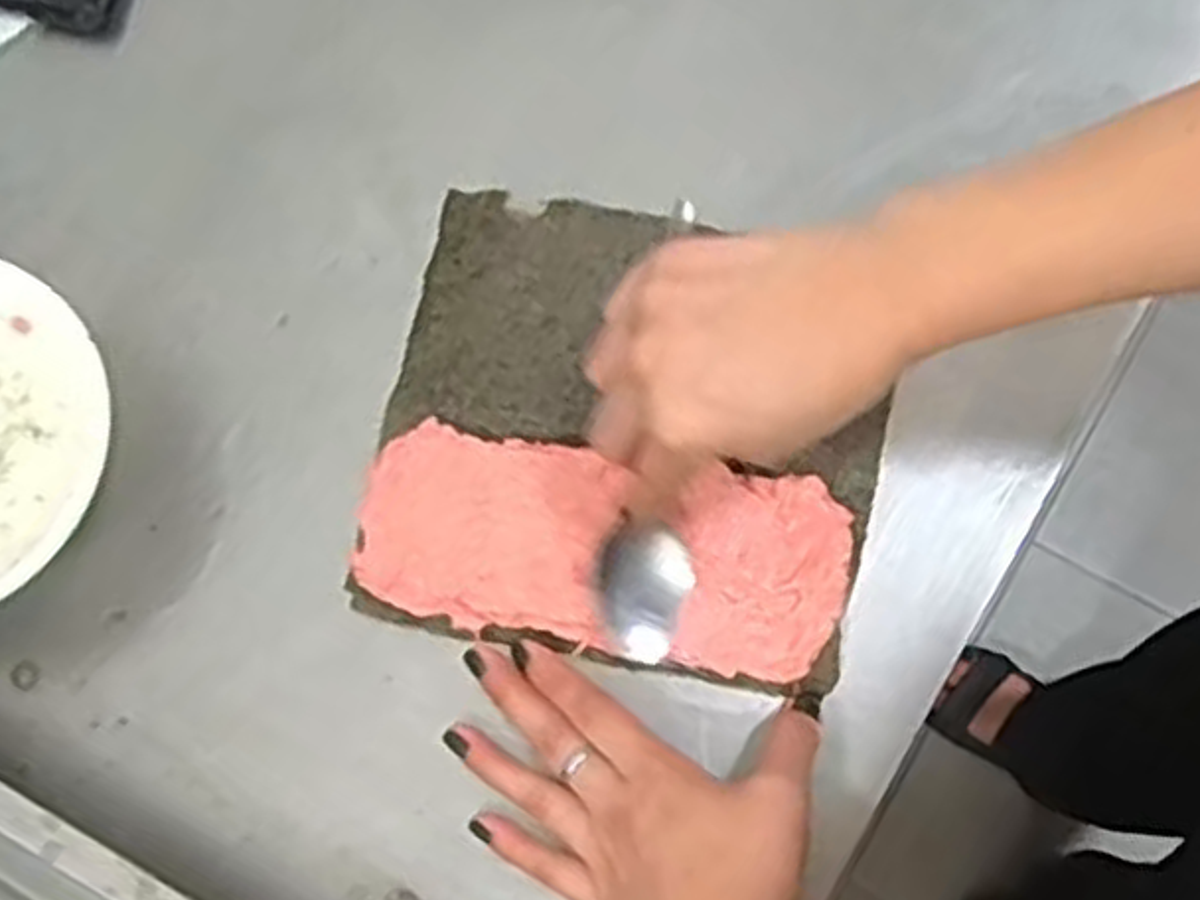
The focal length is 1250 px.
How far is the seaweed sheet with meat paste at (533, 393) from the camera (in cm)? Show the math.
Endpoints: (384, 410), (873, 507)
Actual size ≈ 19.8 cm
Size in the image = √((873 − 384)² + (507 − 410)²) = 499 px
Depth = focal length × actual size ÷ size in the image = 1250 × 19.8 ÷ 499 = 49.6 cm
